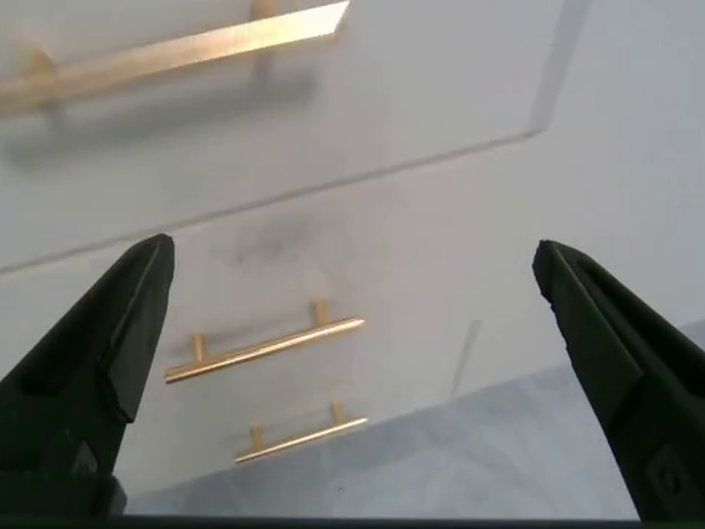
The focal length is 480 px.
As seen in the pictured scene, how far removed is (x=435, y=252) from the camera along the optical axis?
0.317 m

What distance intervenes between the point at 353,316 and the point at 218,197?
0.149 m

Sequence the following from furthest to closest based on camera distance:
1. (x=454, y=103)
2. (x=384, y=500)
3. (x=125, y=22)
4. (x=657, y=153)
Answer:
(x=384, y=500), (x=657, y=153), (x=454, y=103), (x=125, y=22)

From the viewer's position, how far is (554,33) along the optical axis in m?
0.221

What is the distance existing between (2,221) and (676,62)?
13.41 inches

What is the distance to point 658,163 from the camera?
326mm

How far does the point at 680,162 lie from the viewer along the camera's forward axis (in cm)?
33.3

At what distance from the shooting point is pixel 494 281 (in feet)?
1.215

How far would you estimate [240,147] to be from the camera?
0.695 ft

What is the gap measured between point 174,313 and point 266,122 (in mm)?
137

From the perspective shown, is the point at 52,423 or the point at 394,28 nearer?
the point at 52,423

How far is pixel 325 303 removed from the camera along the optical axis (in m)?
0.321

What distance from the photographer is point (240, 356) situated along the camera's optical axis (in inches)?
12.83

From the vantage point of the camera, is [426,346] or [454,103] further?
[426,346]

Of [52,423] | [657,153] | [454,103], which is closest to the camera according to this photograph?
[52,423]

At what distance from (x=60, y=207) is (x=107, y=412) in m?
0.158

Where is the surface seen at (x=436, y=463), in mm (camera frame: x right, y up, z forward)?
(120, -286, 699)

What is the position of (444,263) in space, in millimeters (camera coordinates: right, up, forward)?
(61, 1, 330)

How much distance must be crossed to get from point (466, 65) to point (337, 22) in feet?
0.222

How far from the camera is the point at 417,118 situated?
232mm

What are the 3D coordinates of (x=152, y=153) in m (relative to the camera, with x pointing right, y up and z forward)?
(-0.086, 0.047, 0.199)

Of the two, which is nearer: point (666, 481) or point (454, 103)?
point (666, 481)

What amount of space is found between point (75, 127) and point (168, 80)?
41 mm
